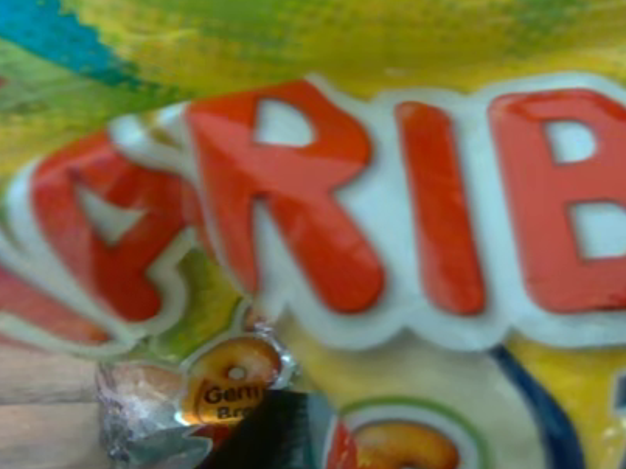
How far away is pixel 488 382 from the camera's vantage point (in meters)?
0.06

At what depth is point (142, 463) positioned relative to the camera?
0.12 meters

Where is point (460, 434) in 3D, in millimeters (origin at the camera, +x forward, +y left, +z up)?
(63, -19, -25)

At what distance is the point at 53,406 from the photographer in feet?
0.38

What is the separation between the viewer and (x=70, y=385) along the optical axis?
11.3 cm

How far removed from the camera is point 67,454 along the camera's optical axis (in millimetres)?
119

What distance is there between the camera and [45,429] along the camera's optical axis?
11.6cm

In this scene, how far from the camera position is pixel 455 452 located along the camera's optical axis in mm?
64

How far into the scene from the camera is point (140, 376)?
0.348 ft

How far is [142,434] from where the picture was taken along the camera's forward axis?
112mm
